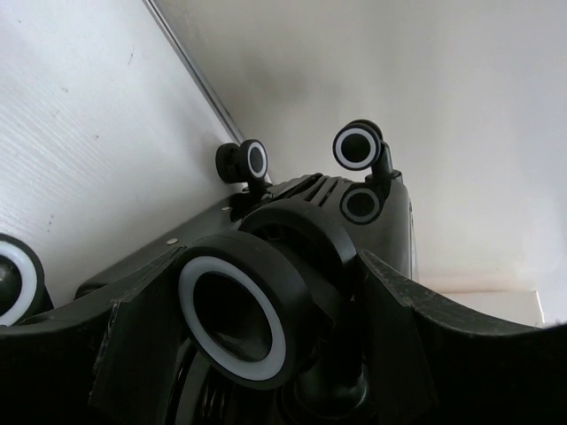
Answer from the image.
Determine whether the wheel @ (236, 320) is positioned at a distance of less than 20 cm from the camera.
Yep.
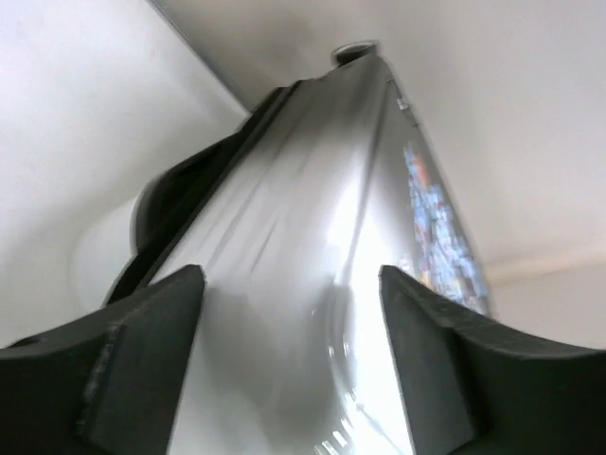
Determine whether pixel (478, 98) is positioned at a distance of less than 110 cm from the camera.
Yep.
